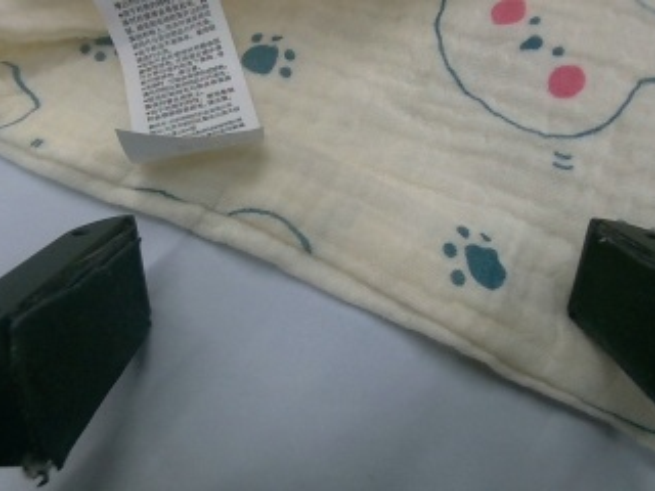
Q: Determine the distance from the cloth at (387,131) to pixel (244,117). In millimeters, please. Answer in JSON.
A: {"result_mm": 39}
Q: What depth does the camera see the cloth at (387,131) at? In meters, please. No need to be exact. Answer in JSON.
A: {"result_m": 0.12}
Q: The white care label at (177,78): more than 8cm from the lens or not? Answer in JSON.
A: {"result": true}
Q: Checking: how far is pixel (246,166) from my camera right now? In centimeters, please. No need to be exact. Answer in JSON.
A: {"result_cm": 12}
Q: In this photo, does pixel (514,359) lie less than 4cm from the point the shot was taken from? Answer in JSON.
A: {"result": false}
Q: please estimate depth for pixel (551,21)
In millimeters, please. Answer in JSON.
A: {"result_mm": 127}
